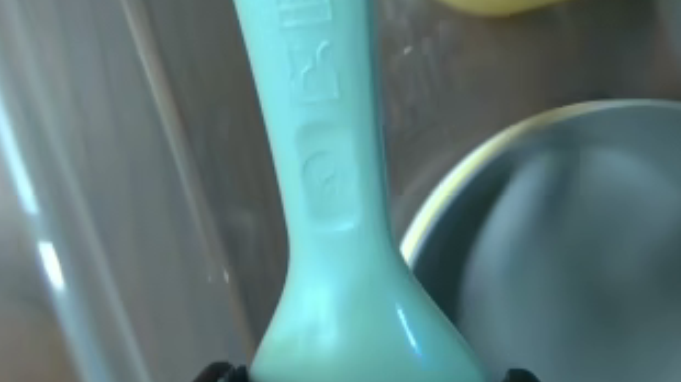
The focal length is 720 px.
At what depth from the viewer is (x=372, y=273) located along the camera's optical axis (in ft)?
0.281

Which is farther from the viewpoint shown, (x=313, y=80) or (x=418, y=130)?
(x=418, y=130)

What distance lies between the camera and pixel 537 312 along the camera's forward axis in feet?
0.756

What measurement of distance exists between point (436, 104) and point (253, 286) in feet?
0.265

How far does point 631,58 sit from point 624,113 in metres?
0.018

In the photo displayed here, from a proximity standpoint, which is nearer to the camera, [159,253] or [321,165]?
[321,165]

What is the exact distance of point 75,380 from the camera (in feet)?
0.739

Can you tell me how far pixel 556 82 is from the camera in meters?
0.225

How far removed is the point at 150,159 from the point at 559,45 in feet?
0.438

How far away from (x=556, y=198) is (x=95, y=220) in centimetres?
14.5

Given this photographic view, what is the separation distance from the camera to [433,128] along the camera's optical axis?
0.734 ft

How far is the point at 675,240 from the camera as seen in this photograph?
230 mm

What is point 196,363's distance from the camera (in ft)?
0.743

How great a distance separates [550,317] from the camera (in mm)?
231

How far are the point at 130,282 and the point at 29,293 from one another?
1.21 inches

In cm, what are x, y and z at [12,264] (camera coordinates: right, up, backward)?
(-10.0, -2.2, -22.2)

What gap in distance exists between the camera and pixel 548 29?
0.224 metres

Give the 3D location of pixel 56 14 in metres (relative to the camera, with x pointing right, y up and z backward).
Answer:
(-0.086, 0.054, -0.216)

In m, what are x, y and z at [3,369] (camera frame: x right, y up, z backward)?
(-0.104, -0.055, -0.224)

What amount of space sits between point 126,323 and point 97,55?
83 mm

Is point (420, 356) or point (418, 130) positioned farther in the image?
point (418, 130)
